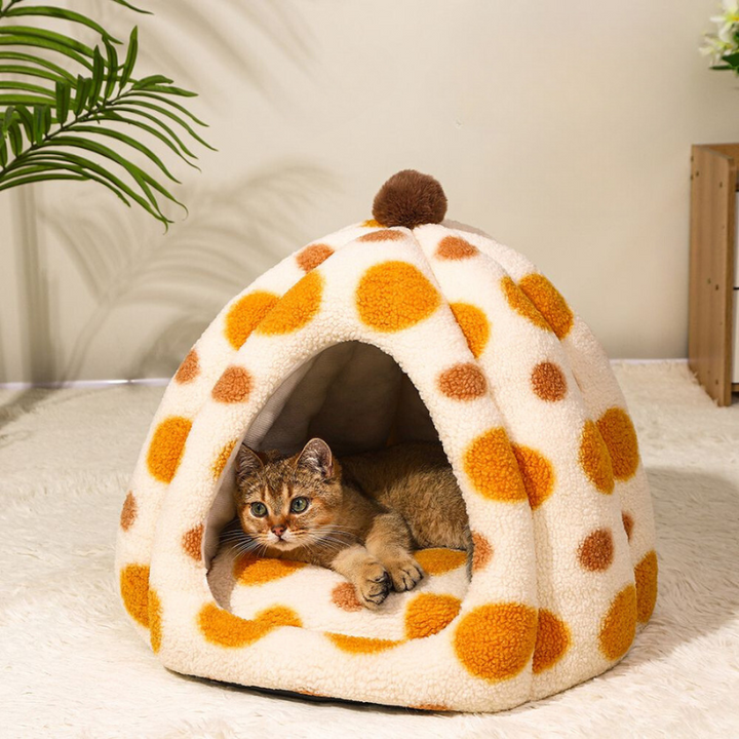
<question>From where this photo was taken, how far away is the brown pom-pom?
A) 2.7 metres B) 1.3 metres</question>
<answer>B</answer>
<question>The cat seen at (353, 510) is less than 3.2 metres from camera, true?
A) No B) Yes</question>
<answer>B</answer>
<question>Say the depth of the surface at (189, 612).
A) 2.3 metres B) 1.2 metres</question>
<answer>B</answer>
<question>How far does the surface at (526, 474) lie from the point of view of this shot?
A) 2.3 metres B) 0.6 metres C) 1.2 metres</question>
<answer>C</answer>
<question>What depth does the camera see the surface at (718, 449) at?
A) 3.6 metres B) 1.7 metres</question>
<answer>B</answer>
<question>Check whether the distance from the camera to the surface at (572, 413) exceeds 0.6 metres.
A) No B) Yes</question>
<answer>B</answer>
